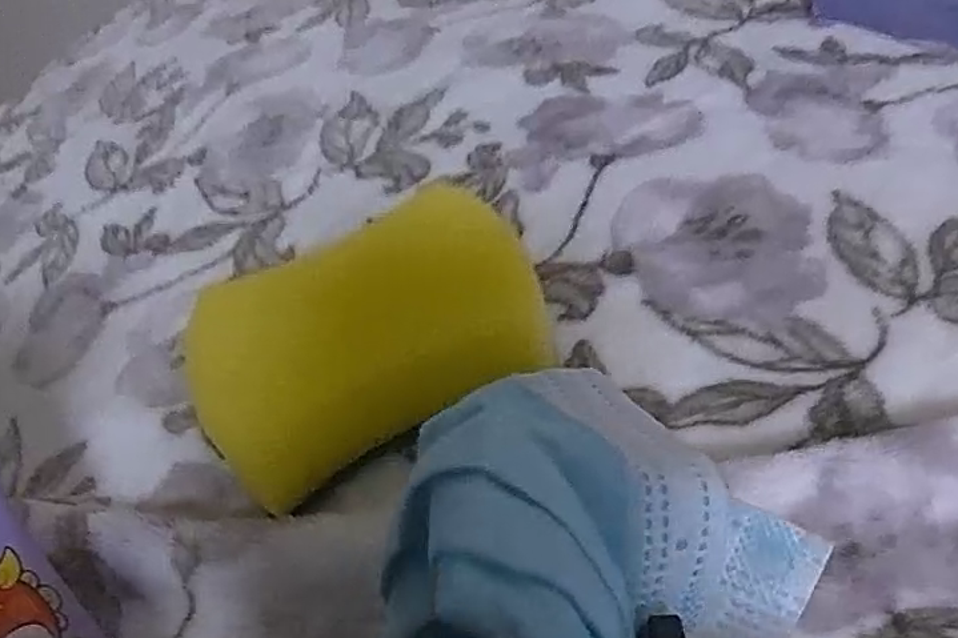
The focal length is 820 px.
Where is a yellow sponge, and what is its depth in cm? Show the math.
Pixel: (317, 357)
Endpoints: (201, 426), (521, 247)
Size in pixels = sqrt((521 - 201)^2 + (426 - 247)^2) = 367 px
Actual size: about 9.7 cm
Distance = focal length * actual size / size in pixels = 820 * 9.7 / 367 = 21.7 cm
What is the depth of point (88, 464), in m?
0.23
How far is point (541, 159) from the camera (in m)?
0.29
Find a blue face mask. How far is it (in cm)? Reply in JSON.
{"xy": [554, 520], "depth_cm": 11.2}
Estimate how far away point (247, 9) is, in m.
0.43
